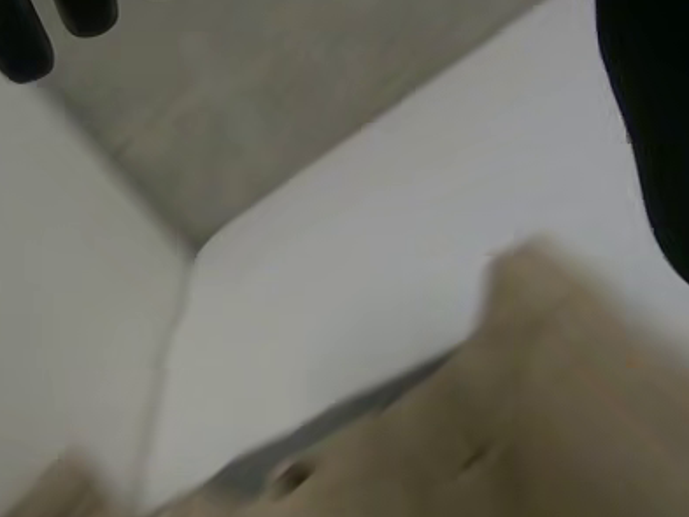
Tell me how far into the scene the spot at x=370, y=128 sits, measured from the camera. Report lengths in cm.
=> Approximately 72.2 cm
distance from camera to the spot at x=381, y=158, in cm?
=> Approximately 65.1 cm
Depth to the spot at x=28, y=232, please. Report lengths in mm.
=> Approximately 545 mm
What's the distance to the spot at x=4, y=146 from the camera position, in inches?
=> Approximately 23.1 in
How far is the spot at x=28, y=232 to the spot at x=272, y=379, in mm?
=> Approximately 248 mm
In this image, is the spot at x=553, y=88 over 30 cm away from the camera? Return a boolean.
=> True
